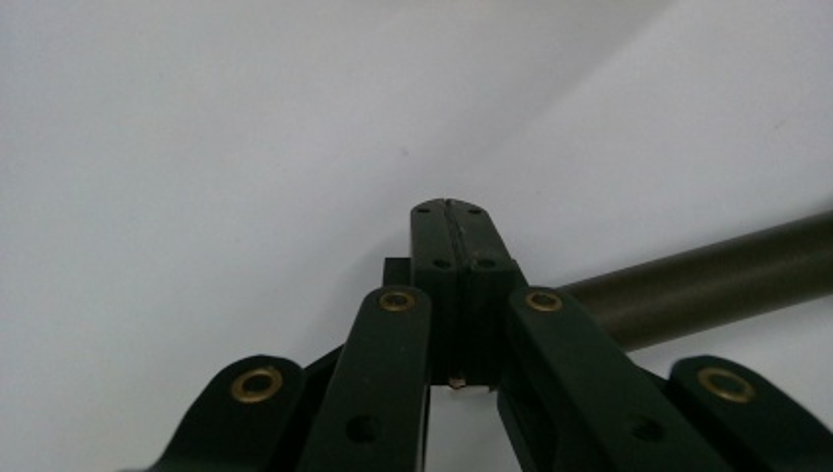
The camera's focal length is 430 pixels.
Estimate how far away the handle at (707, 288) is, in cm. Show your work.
Physical size ~ 1.9 cm
Edge pixels: (697, 250), (718, 326)
Size in the image = sqrt((718 - 697)**2 + (326 - 250)**2) = 79 px
Depth = focal length * physical size / size in the image = 430 * 1.9 / 79 = 10.3 cm
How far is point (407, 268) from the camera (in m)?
0.093
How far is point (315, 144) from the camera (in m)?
0.140
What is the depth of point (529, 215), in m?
0.123
